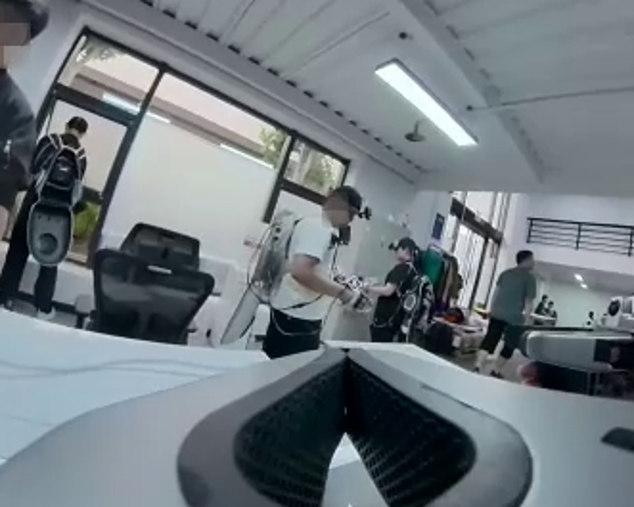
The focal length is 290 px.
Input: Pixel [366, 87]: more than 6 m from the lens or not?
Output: nope
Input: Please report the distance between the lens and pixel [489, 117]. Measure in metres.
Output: The camera's distance to pixel [489, 117] comes out to 2.12 m.
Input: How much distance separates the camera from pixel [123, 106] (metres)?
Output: Measured from the camera, pixel [123, 106] is 2.42 m away.
